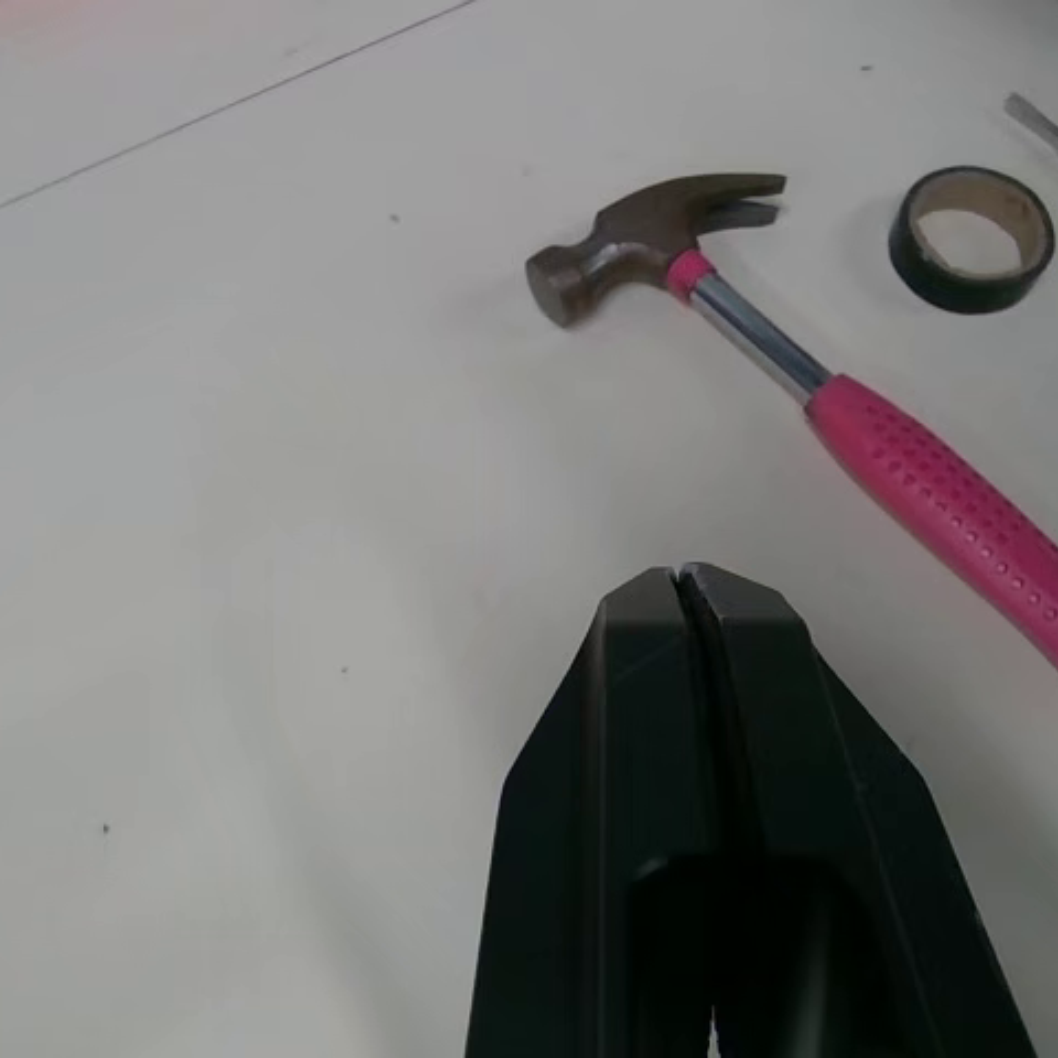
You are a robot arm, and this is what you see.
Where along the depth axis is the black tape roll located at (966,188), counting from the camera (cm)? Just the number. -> 23
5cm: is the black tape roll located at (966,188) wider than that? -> No.
